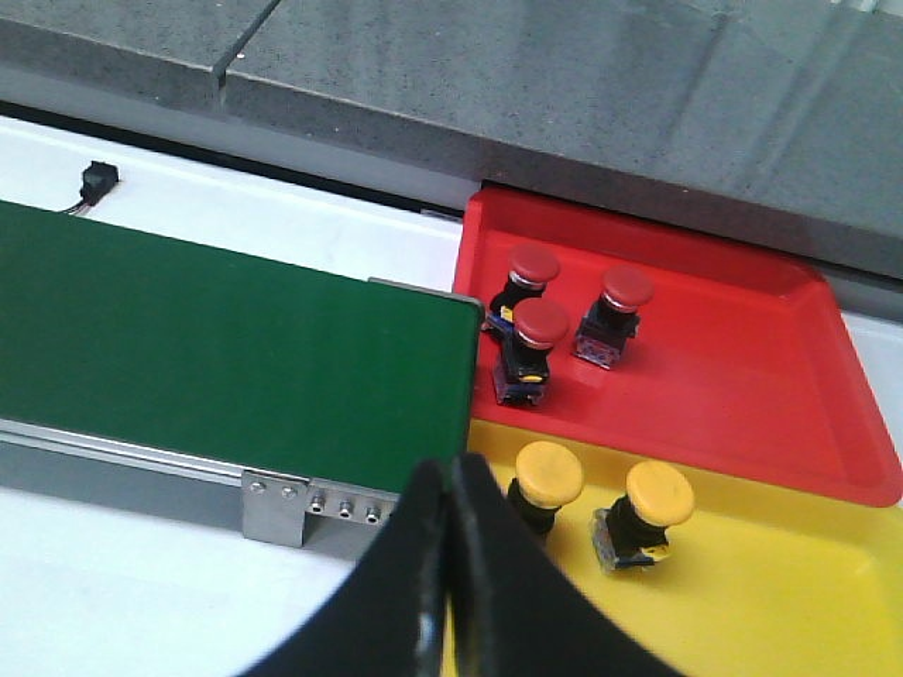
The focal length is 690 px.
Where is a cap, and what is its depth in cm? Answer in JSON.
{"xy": [546, 466], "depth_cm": 37.3}
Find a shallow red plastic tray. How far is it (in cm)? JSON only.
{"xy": [738, 381], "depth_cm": 55.3}
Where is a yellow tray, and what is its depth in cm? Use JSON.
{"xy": [779, 581], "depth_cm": 43.6}
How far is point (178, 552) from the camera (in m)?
0.382
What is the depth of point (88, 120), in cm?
60.6
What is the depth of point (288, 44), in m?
0.596
